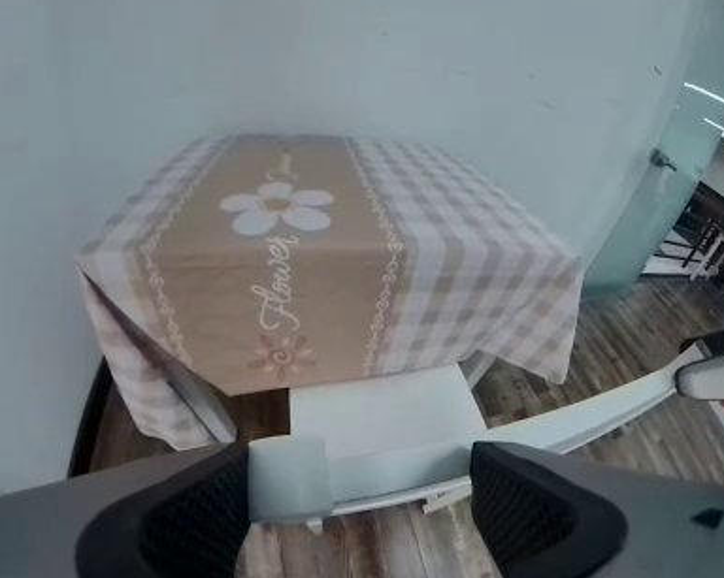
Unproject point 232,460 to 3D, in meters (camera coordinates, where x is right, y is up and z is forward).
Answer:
(-0.043, -0.056, 0.080)

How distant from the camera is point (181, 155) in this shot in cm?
57.9

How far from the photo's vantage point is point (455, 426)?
512 millimetres

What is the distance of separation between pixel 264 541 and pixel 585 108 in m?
1.92

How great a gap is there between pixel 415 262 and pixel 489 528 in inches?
13.05

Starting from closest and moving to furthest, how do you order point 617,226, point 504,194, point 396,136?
point 504,194 → point 396,136 → point 617,226

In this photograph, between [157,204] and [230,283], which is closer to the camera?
[230,283]

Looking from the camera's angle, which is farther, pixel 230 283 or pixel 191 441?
pixel 191 441

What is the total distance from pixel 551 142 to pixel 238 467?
4.604ft

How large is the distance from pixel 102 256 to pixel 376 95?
0.83 meters

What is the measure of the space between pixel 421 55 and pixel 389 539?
1.44 meters

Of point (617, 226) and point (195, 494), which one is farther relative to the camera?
point (617, 226)

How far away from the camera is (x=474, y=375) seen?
733 millimetres

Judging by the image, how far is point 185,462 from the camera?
0.07 metres

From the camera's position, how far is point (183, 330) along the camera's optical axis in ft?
1.24

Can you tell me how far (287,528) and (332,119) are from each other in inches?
47.85

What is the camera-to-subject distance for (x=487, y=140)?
953 mm

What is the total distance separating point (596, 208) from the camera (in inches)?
50.40

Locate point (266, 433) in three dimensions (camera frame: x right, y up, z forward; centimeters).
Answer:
(-31.3, -47.3, 84.2)

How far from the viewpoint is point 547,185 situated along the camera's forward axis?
1.13 m

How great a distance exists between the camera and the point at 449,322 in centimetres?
48.6

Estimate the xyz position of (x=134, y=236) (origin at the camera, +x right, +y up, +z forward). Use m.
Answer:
(-0.299, 0.074, 0.319)

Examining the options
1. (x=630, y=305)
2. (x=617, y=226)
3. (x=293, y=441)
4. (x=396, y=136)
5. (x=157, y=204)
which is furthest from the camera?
(x=630, y=305)
